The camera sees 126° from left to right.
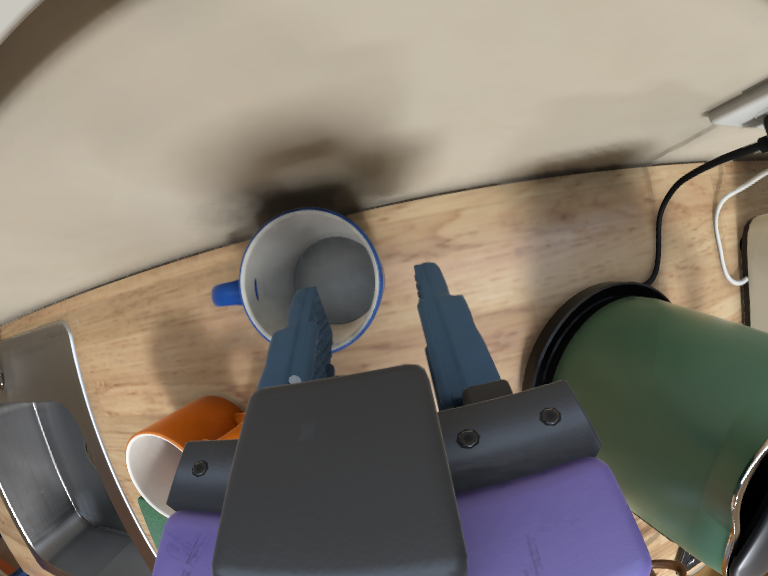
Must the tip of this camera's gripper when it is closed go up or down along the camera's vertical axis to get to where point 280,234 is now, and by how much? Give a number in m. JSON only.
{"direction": "up", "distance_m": 0.038}

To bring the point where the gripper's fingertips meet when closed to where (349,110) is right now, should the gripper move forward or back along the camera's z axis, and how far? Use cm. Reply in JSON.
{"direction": "back", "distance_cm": 4.8}

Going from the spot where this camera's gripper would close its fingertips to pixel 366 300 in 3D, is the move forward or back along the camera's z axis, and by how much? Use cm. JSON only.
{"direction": "forward", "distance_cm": 11.0}

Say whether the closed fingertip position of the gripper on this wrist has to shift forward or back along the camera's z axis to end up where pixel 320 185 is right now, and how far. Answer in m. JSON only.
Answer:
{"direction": "forward", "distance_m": 0.032}

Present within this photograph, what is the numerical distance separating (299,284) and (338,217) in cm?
10.7

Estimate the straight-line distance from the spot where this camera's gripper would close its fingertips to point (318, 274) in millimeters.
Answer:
121

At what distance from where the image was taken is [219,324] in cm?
28.1

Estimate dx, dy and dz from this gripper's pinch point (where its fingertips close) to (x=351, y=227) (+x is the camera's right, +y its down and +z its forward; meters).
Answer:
(-0.011, -0.037, 0.020)

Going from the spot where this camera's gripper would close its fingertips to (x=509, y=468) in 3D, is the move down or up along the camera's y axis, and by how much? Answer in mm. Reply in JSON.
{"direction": "down", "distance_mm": 27}

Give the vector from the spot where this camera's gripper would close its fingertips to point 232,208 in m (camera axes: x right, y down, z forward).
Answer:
(-0.083, -0.053, 0.031)

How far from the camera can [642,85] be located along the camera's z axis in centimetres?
10.4

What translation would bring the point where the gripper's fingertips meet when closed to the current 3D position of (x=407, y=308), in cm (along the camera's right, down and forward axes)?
(2.4, 1.0, 11.6)

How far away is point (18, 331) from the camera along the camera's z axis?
29.6 centimetres

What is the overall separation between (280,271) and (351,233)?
6.2cm

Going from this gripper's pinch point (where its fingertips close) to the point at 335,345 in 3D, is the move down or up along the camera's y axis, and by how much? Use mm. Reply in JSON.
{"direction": "down", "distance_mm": 24}

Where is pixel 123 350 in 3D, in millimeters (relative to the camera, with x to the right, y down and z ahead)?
(-267, 64, 287)

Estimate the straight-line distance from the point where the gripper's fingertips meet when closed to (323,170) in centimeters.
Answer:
6.9

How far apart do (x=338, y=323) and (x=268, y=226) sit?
11.1 cm

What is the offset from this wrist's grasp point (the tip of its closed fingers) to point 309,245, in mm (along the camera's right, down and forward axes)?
(-52, -39, 107)

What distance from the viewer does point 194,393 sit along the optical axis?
0.284 m
